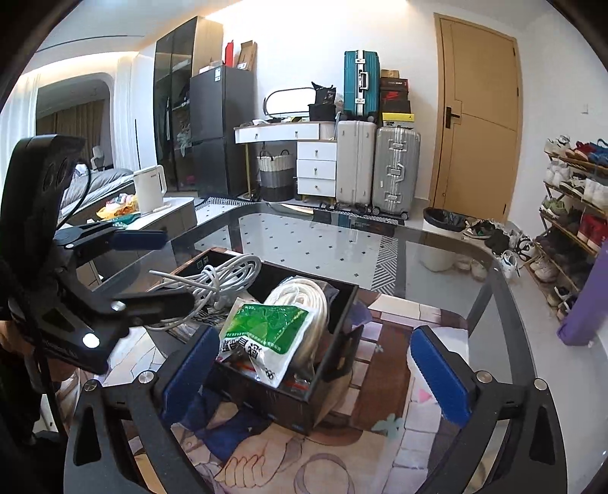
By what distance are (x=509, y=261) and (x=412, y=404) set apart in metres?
1.38

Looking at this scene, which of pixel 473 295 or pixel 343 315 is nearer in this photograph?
pixel 343 315

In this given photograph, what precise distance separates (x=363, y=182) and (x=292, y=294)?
1.77 m

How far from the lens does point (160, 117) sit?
2.01 m

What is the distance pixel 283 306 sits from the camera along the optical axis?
177 mm

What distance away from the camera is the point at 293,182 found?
213.3 cm

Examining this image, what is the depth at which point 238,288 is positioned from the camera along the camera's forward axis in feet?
0.74

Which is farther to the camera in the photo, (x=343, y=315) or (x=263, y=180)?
(x=263, y=180)

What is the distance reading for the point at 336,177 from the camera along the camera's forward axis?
1839mm

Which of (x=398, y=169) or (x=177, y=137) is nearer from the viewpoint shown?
(x=398, y=169)

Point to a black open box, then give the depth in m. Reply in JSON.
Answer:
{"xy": [342, 326], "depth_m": 0.164}

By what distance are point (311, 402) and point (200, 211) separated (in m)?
2.22

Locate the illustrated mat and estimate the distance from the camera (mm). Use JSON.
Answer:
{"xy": [380, 410], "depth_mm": 171}

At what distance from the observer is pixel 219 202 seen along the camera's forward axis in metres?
2.18

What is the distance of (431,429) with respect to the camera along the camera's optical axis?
0.482 ft

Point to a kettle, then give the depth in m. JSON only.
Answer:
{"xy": [150, 188], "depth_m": 0.903}

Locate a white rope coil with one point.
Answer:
[307, 300]

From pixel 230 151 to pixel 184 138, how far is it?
0.78m

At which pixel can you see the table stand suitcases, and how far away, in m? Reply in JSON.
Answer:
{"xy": [380, 167], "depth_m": 1.669}

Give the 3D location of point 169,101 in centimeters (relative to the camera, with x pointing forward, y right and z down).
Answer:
(185.4, -173.9, -191.9)

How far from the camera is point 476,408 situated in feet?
0.15

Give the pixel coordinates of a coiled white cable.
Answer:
[216,281]

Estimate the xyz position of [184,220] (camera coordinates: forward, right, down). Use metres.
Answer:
(1.032, -0.661, -0.215)
